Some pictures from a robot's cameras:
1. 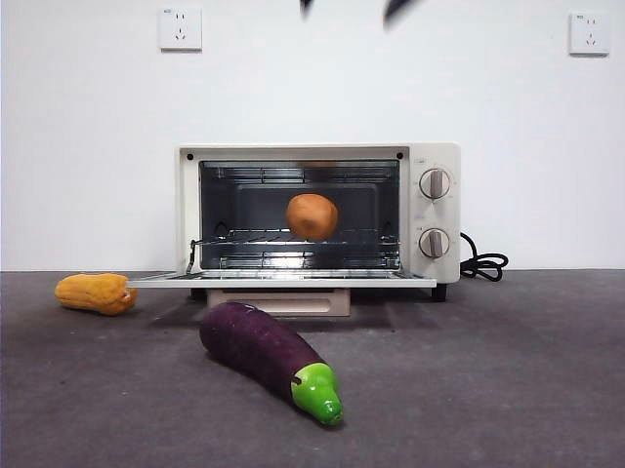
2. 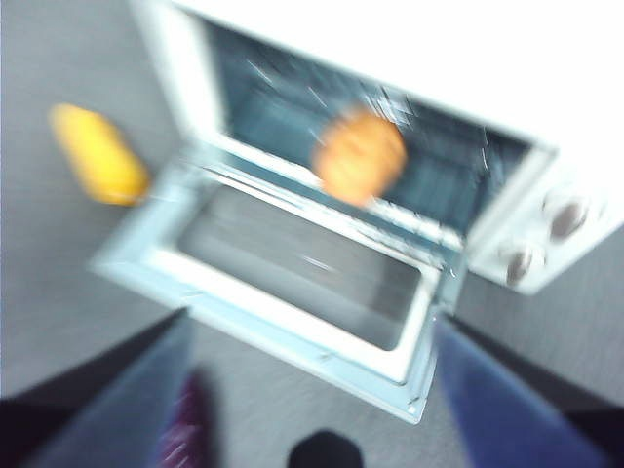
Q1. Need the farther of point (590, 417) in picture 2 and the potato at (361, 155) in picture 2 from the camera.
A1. the potato at (361, 155) in picture 2

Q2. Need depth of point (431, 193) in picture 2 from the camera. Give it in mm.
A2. 426 mm

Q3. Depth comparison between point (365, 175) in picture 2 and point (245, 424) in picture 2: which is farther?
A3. point (365, 175) in picture 2

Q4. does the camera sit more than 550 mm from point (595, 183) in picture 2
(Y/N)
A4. N

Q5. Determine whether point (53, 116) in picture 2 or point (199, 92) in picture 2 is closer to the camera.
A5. point (199, 92) in picture 2

